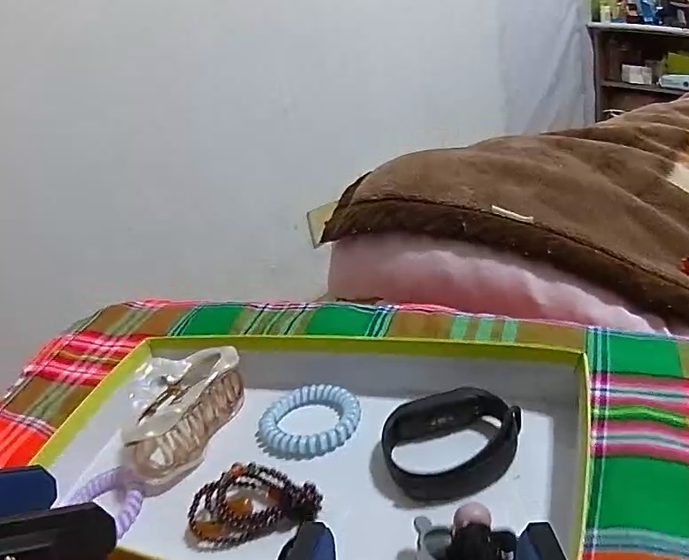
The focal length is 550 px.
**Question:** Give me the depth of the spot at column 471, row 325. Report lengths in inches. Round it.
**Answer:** About 13 in from the camera.

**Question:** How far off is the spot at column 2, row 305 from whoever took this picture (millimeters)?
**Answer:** 852 mm, roughly.

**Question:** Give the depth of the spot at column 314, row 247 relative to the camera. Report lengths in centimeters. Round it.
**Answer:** Depth: 132 cm.

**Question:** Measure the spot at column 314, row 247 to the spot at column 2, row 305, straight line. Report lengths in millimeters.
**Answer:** Around 728 mm, point to point.

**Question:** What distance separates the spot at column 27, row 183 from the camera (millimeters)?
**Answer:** 849 mm or so.

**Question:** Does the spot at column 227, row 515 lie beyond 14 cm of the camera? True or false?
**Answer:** True.

